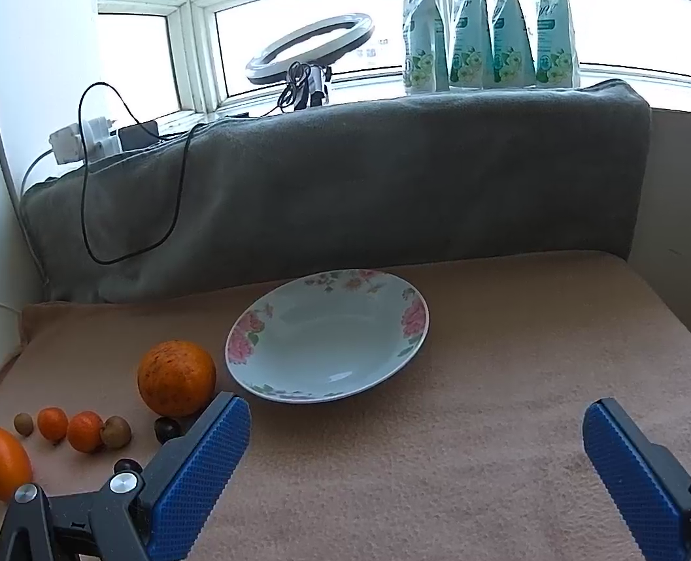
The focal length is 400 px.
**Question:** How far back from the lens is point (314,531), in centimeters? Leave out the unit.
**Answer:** 21.1

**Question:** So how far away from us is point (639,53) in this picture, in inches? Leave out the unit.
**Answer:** 33.5

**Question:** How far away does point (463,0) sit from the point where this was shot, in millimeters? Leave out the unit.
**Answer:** 433

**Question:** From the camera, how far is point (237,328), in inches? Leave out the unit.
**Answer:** 14.5

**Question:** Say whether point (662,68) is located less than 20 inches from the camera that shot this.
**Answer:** no

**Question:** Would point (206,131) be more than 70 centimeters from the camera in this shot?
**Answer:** no

